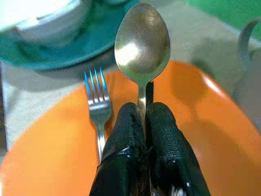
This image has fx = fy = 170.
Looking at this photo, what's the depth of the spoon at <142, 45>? 121 mm
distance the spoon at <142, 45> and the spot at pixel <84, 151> 111 mm
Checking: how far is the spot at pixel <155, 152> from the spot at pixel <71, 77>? 187 mm
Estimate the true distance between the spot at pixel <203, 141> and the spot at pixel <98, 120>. 102 mm
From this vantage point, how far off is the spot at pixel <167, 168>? 58 mm
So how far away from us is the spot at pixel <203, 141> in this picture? 149 mm
